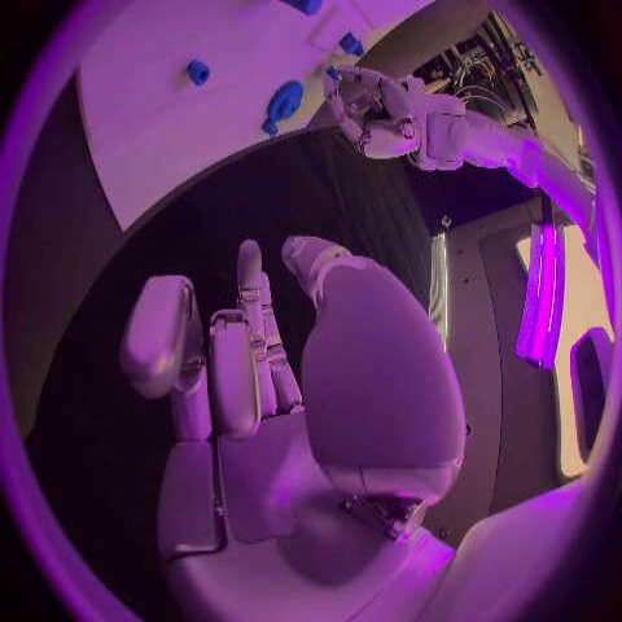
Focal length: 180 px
**Verify: point 437,257 has smaller depth from the camera than point 237,126.
A. Yes
B. No**
B. No

**Is it the case that point 258,158 is closer to the camera than point 202,166?
A. Yes
B. No**
B. No

**How far does the camera sit from point 236,132?
A. 82 mm
B. 177 mm**
B. 177 mm

